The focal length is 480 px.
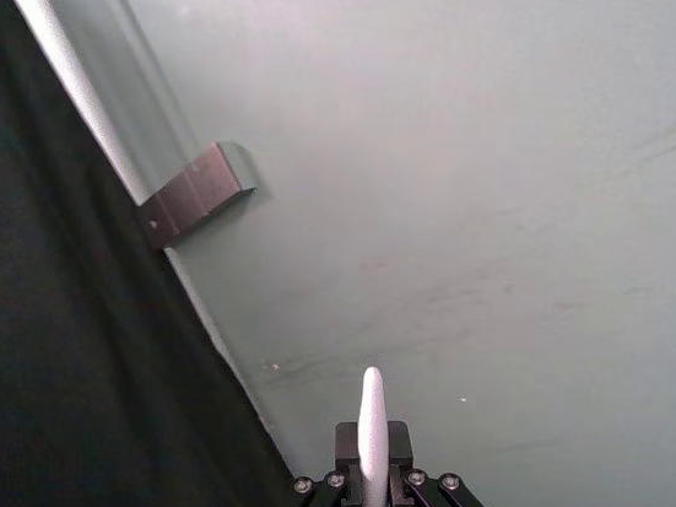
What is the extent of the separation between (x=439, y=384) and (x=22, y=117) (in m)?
0.857

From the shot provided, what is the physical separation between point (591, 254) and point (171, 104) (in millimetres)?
704

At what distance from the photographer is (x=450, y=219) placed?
2.163 feet

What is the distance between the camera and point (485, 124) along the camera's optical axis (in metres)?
0.605

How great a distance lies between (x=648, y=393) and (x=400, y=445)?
59.3 centimetres

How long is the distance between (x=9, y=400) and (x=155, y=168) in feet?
1.498

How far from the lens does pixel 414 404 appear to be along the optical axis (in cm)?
77.3

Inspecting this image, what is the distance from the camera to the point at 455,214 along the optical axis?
25.78 inches

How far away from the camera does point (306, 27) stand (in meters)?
0.684

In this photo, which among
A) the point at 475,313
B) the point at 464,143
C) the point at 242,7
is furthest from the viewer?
the point at 242,7

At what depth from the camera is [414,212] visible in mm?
683

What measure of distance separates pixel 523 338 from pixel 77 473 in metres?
0.747

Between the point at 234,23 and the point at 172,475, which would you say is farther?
the point at 172,475

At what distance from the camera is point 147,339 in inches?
35.27

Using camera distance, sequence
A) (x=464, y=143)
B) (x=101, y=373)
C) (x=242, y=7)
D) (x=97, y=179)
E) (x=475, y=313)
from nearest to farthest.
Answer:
(x=464, y=143), (x=475, y=313), (x=242, y=7), (x=101, y=373), (x=97, y=179)

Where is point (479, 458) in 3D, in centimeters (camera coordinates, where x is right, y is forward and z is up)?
(21.8, 74.1, -31.7)

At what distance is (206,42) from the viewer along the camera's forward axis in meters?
0.771

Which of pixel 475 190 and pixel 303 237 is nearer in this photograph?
pixel 475 190

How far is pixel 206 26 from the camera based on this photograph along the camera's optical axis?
0.762m

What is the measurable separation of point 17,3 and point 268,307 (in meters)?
0.730

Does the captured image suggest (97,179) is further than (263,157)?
Yes

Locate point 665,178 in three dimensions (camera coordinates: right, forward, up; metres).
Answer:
(0.361, 0.529, 0.083)

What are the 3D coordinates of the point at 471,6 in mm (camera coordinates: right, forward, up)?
(160, 577, 296)
